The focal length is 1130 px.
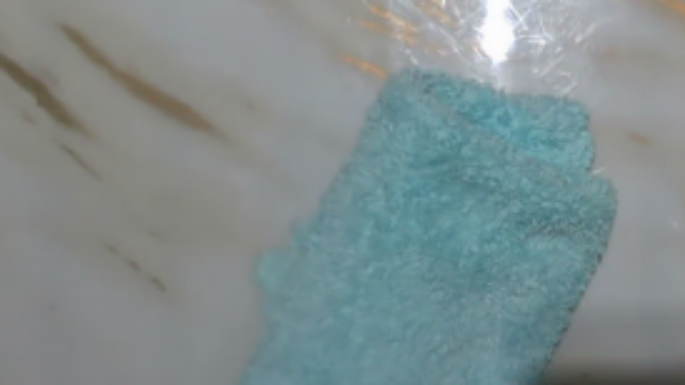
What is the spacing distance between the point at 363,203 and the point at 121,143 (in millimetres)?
115

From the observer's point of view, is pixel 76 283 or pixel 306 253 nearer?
pixel 306 253

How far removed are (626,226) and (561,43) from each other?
0.240ft

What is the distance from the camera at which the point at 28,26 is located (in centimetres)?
45.0

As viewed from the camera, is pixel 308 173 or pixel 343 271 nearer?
pixel 343 271

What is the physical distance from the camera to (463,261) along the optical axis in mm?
382

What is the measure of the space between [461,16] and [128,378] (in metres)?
0.186

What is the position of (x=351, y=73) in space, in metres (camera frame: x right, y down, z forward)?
(0.003, -0.045, 0.431)

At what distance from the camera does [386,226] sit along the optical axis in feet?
1.237

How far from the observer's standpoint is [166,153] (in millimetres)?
443

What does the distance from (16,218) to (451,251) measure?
17.4 centimetres

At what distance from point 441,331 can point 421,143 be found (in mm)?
69

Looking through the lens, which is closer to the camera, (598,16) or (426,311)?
(426,311)

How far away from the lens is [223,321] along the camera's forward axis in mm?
441

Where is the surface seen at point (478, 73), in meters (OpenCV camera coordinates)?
(0.051, -0.045, 0.424)

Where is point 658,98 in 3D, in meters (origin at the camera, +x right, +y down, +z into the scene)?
(0.118, -0.035, 0.413)

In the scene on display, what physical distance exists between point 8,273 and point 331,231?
140mm

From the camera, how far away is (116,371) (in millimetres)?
448

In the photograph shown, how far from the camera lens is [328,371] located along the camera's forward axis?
0.396m

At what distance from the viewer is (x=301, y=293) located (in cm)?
39.5

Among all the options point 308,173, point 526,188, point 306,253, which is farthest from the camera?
point 308,173

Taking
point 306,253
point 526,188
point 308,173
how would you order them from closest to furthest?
point 526,188
point 306,253
point 308,173

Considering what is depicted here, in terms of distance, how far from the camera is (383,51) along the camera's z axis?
0.429 metres
